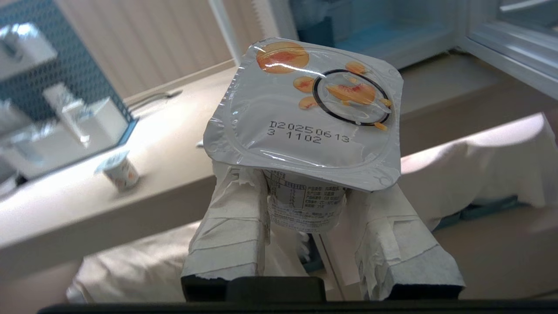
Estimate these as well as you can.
Q1. Is the point at (150, 150) nearer the camera than the point at (498, 266) is? Write 1 for yes and 0 for no.
A1. 1

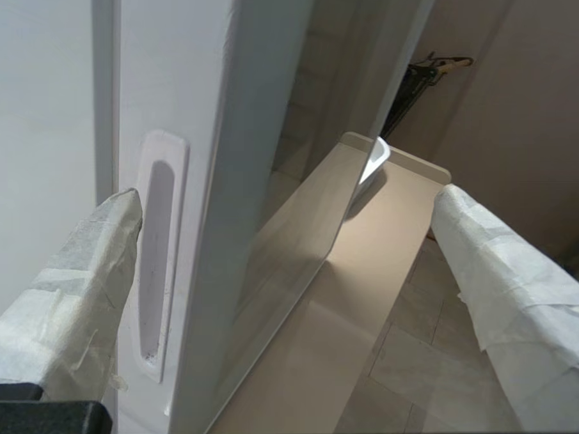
Q2. Is the point at (190, 317) nearer the camera than the point at (69, 130) is? Write 1 for yes and 0 for no.
A2. 0

